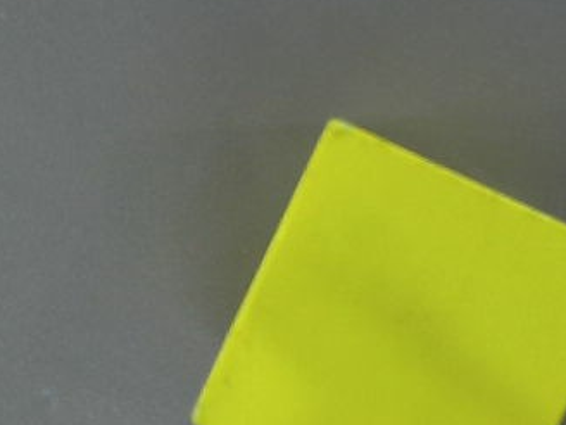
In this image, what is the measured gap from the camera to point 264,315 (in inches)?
4.67

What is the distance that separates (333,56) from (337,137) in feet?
0.170

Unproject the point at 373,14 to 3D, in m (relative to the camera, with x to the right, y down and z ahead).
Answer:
(0.018, -0.040, 0.162)

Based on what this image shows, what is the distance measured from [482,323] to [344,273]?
0.071 feet

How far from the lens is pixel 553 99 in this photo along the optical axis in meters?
0.162

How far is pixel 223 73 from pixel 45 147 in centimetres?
3.9

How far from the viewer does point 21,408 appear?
0.173 meters

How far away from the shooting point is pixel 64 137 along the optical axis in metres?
0.166

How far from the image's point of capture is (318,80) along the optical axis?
0.163 metres

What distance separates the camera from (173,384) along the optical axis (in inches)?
6.74

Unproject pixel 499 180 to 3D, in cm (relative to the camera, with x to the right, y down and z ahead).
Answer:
(4.5, -0.7, 16.4)

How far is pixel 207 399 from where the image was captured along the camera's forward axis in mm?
121

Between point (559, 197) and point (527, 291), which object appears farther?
point (559, 197)

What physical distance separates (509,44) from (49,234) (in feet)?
0.336

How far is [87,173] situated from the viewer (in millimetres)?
167

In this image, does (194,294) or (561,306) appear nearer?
(561,306)

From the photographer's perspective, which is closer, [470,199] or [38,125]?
[470,199]

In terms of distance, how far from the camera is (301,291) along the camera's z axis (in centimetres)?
11.8

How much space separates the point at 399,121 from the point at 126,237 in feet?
0.200

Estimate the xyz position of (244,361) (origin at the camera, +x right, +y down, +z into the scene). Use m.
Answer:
(-0.006, 0.022, 0.120)

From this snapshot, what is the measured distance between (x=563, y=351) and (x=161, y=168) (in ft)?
0.290
